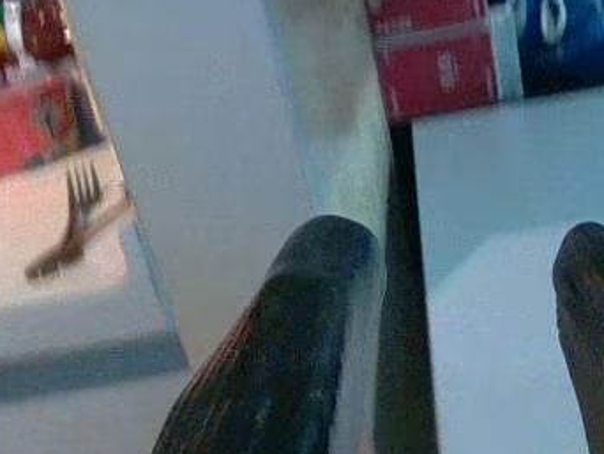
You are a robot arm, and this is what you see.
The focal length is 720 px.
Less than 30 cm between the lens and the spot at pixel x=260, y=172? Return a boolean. false
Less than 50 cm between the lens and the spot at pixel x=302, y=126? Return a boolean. true
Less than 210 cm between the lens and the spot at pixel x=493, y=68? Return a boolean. true
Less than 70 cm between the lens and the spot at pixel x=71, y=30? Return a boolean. true
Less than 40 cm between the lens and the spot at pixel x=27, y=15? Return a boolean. false
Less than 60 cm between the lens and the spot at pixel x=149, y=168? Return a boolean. true
